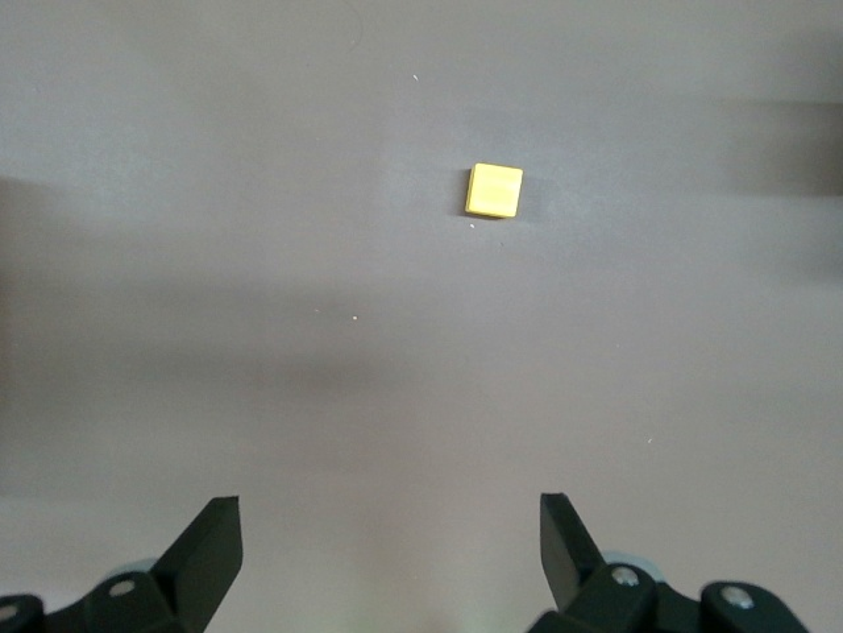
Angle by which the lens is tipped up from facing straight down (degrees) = 9
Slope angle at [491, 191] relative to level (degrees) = 1
